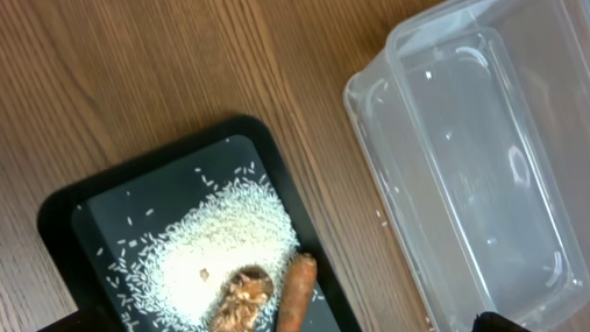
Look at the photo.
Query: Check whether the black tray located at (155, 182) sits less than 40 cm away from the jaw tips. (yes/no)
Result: Yes
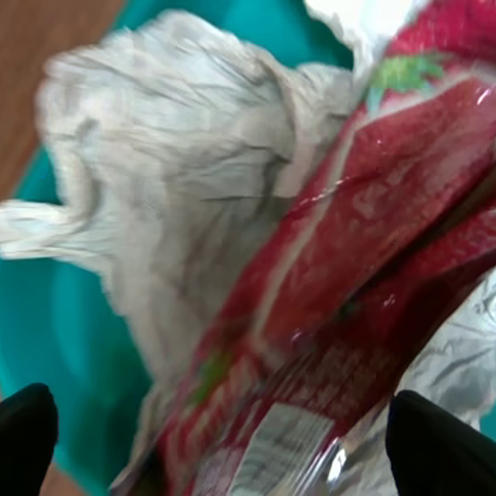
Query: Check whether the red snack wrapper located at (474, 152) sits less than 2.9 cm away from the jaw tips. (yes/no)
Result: No
